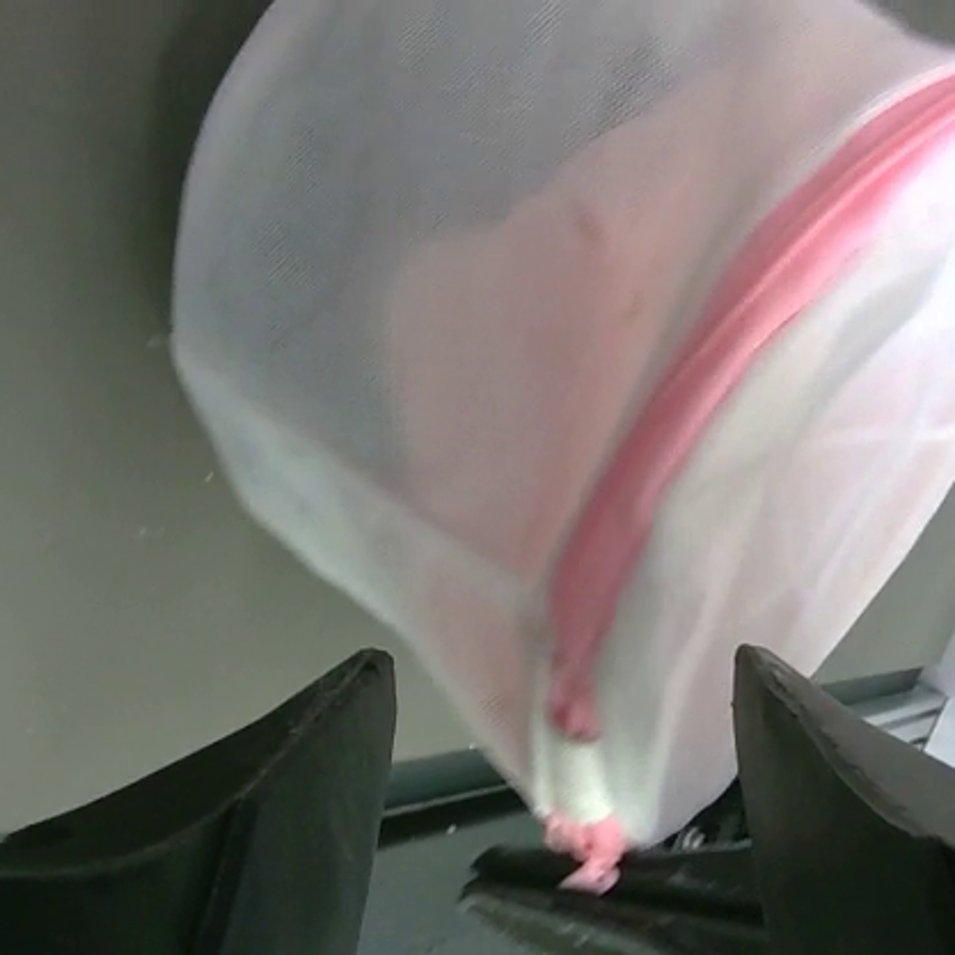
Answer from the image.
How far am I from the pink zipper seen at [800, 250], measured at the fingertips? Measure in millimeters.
Measured at the fingertips, my distance to the pink zipper seen at [800, 250] is 74 millimeters.
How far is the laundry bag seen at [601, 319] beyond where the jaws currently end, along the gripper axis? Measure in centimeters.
In the gripper's forward direction, the gap from the tips to the laundry bag seen at [601, 319] measures 3.9 centimeters.
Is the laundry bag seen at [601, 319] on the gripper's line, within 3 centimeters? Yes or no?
No
